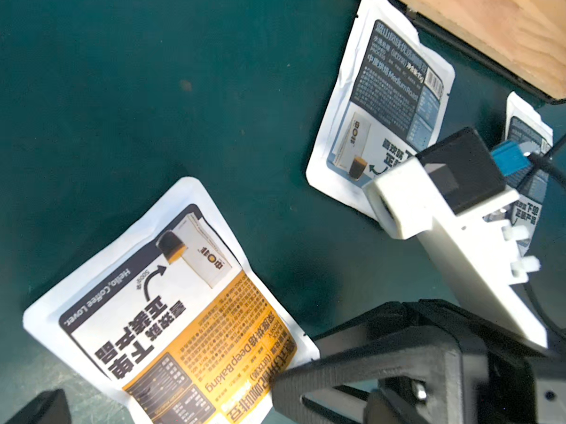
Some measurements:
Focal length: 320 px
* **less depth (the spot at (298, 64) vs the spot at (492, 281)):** The spot at (492, 281).
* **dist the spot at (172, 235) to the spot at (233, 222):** 4 centimetres.
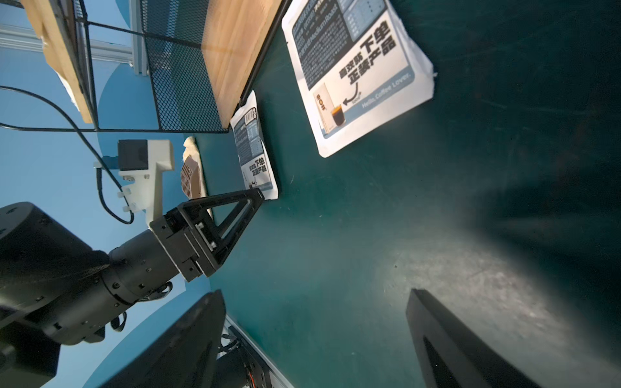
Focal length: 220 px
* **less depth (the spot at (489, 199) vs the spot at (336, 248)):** The spot at (489, 199).
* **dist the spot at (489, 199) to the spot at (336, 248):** 12 centimetres.
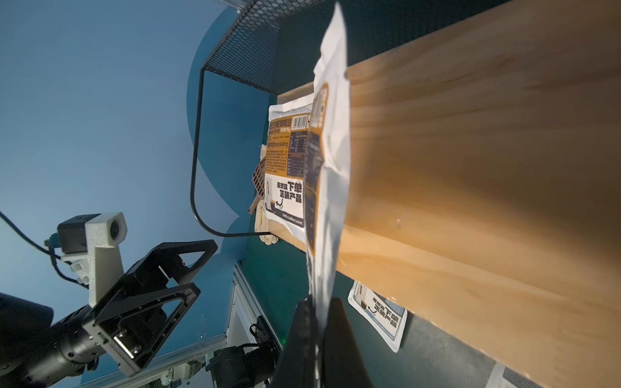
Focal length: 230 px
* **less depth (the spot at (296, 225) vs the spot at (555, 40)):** The spot at (555, 40).
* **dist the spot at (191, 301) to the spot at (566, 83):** 30 centimetres.
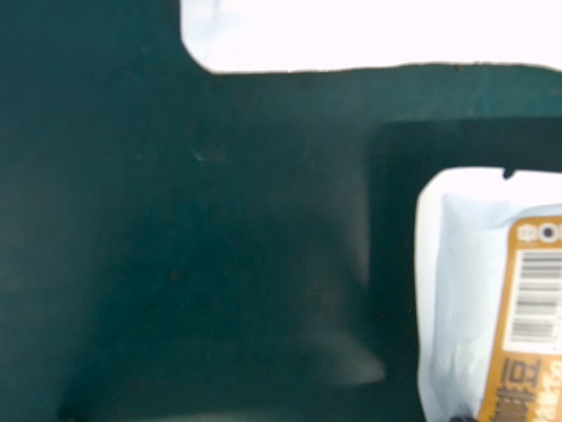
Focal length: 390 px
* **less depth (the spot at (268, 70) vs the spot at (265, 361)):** The spot at (268, 70).
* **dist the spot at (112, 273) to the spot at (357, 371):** 6 centimetres.
